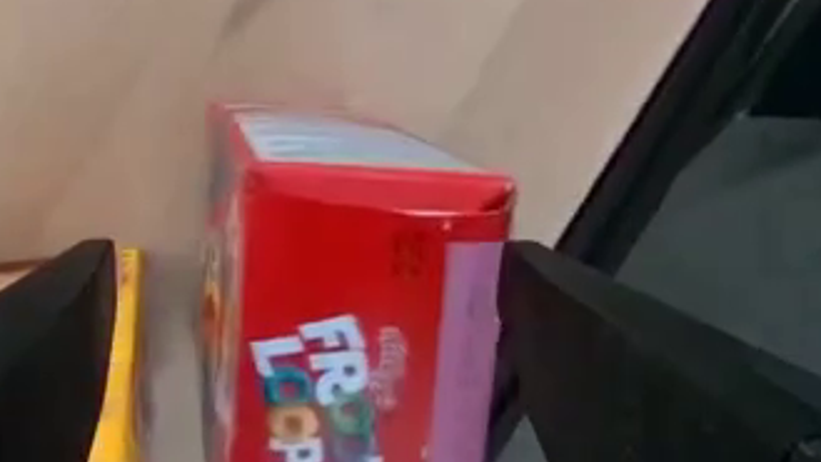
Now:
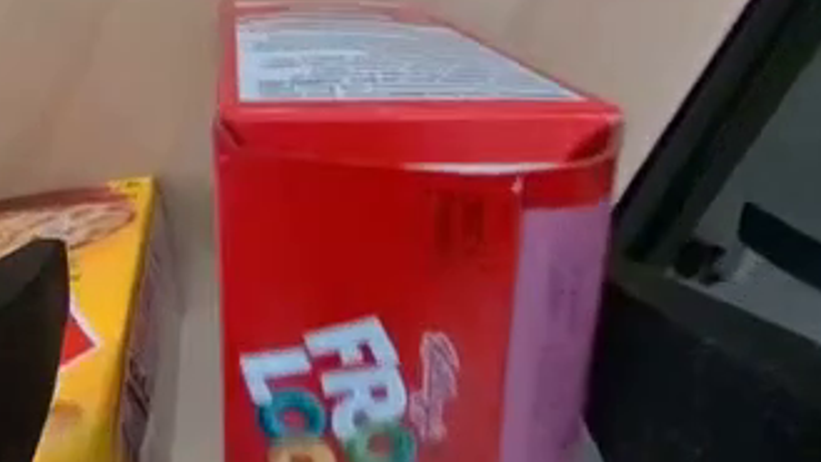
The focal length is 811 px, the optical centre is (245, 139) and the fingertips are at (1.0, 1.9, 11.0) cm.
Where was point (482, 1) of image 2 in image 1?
[424, 111]
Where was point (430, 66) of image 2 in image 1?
[386, 149]
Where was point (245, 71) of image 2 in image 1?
[256, 144]
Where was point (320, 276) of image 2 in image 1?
[312, 283]
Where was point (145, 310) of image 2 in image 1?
[141, 349]
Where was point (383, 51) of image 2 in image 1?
[351, 139]
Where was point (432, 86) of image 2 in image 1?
[390, 160]
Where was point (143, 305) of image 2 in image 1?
[139, 344]
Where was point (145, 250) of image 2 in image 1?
[139, 304]
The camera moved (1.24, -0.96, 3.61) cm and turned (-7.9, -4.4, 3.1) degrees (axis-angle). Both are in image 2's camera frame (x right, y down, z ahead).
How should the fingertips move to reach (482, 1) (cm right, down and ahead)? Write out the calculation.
Same point in image 1: (424, 111)
Lens distortion: small, but the shift is too small to rely on once the turn is undone
Estimated depth: about 20.1 cm
Right of the camera = (x - centre x) * depth / focal length = (482 - 245) * 20.1 / 811 = 5.9 cm
Down from the camera = (y - centre y) * depth / focal length = (1 - 139) * 20.1 / 811 = -3.4 cm
Offset = (right, down, depth) - fingertips = (5.9, -3.4, 20.1) - (1.0, 1.9, 11.0) = (4.9, -5.3, 9.1) cm
Would the fingertips close on that exact spot? no
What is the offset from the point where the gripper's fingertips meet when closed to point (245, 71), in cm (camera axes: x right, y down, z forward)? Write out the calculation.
Same point in image 1: (256, 144)
Lens distortion: small
Corrected for the turn = (256, 144) rotated by (7.9, 4.4, -3.1) degrees = (316, 29)
Shift in x = 316 - 245 = 71 px
Pixels from centre = 316 - 245 = 71 px
Depth = (focal length * move right - pixels from centre * move ahead) / shift = (811 * 1.24 - 71 * 3.61) / 71 = (1005.64 - 256.31) / 71 = 749.33 / 71 = 10.6 cm
Right of the camera = (x - centre x) * depth / focal length = (245 - 245) * 10.6 / 811 = 0.0 cm
Down from the camera = (y - centre y) * depth / focal length = (71 - 139) * 10.6 / 811 = -0.9 cm
Offset = (right, down, depth) - fingertips = (0.0, -0.9, 10.6) - (1.0, 1.9, 11.0) = (-1.0, -2.8, -0.4) cm
Would the fingertips close on that exact spot? no
